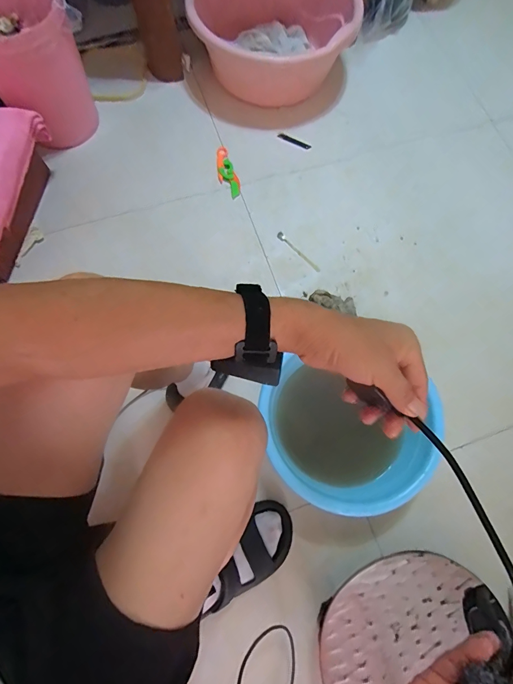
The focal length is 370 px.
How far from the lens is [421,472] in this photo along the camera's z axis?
0.65 meters

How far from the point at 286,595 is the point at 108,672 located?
1.283 feet

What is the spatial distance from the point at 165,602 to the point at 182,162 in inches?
40.41

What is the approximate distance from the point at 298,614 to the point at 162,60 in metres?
1.47

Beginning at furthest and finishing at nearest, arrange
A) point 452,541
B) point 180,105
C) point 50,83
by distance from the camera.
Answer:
point 180,105
point 50,83
point 452,541

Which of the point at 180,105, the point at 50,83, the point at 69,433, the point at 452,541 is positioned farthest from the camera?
the point at 180,105

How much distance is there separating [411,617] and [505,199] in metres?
1.00

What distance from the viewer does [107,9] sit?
3.703ft

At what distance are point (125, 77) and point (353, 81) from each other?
702 millimetres

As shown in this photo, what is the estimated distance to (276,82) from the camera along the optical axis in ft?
3.39

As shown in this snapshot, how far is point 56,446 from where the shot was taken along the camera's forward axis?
39.8cm

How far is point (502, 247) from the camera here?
935 millimetres

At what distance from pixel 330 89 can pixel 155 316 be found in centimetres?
114.9

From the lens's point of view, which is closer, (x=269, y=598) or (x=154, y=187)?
(x=269, y=598)

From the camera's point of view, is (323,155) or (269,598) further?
(323,155)

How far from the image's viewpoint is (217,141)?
1.05m

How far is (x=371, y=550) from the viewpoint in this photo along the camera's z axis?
0.68 meters

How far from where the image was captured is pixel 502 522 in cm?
72.5

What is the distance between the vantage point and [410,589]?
60.5 cm

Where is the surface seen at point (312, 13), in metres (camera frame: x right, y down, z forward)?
(0.166, -0.983, 1.099)

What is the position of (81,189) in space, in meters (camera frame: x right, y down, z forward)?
(-0.478, -0.416, 1.003)

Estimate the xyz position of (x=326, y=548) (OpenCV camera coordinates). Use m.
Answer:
(0.137, 0.401, 0.713)

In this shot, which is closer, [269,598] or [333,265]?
[269,598]
